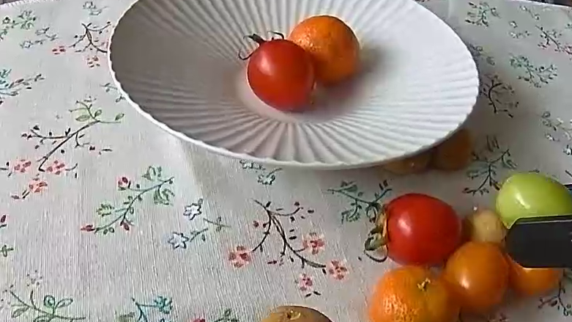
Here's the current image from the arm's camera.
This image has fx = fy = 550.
width (the red tomato at (278, 65))	4 cm
the tangerine at (327, 39) range from camera	30 cm
the tangerine at (327, 39) length estimate	4 cm
estimated 3D distance, the green fruit at (526, 194) to the red tomato at (278, 65)	15 cm
